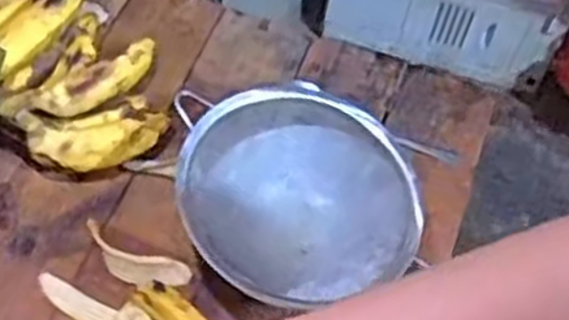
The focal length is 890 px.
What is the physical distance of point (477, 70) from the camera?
1.85 m

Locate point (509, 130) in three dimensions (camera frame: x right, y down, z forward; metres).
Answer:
(0.443, -0.058, 1.779)

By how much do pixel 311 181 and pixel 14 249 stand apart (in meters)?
0.23

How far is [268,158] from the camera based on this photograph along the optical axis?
668 millimetres

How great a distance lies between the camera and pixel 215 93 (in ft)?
2.53

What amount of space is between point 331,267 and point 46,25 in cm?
29.4

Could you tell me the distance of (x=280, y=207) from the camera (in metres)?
0.67

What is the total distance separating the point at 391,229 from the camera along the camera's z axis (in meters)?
0.67

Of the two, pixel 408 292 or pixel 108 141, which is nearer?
pixel 408 292

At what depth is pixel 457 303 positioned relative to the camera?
42.1cm

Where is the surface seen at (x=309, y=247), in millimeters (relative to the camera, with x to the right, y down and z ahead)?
(18, 66, 669)

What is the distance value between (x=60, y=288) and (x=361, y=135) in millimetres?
248

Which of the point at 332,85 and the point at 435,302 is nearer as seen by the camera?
the point at 435,302

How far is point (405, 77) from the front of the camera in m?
0.80

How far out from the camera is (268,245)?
0.67m

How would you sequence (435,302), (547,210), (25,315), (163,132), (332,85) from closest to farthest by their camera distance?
(435,302)
(25,315)
(163,132)
(332,85)
(547,210)

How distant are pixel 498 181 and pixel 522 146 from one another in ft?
0.44

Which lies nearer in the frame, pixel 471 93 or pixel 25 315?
pixel 25 315

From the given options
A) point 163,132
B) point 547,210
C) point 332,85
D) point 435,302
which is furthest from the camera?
point 547,210

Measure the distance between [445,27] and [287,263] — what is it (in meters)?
1.21

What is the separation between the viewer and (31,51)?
0.69 metres

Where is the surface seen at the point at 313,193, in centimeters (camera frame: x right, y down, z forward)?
(2.1, 2.5, 67.1)

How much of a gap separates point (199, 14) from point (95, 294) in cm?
29.3
